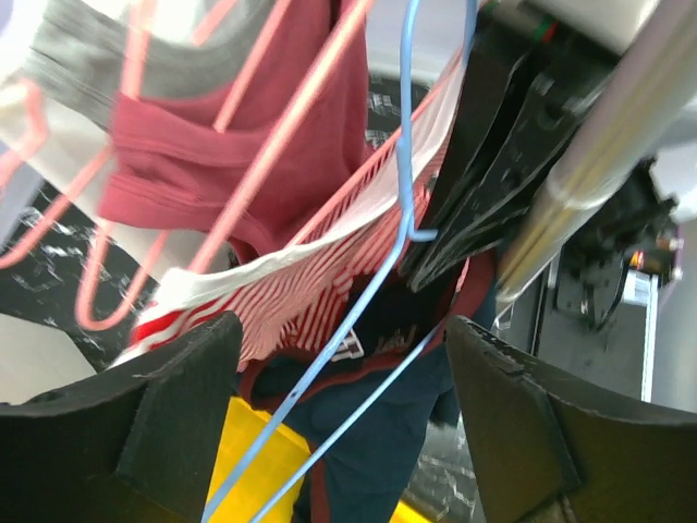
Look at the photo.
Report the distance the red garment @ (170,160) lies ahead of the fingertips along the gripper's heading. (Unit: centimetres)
8.4
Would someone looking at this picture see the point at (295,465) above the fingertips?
no
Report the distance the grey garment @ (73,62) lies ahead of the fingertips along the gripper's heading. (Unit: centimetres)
11.0
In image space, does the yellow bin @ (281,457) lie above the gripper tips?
no
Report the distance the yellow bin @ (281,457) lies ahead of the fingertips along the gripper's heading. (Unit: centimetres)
6.3
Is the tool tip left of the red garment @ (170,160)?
no
